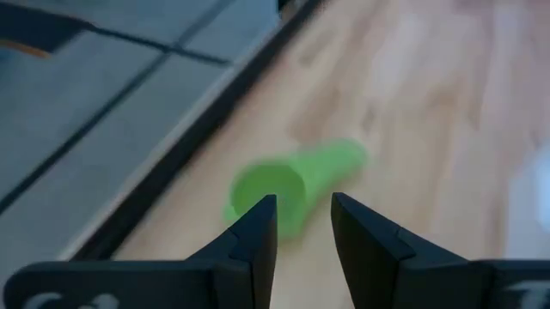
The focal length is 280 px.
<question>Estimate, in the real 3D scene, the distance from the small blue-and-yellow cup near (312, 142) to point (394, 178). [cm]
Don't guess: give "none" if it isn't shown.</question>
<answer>none</answer>
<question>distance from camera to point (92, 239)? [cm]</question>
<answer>29.2 cm</answer>
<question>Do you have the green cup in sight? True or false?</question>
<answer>true</answer>
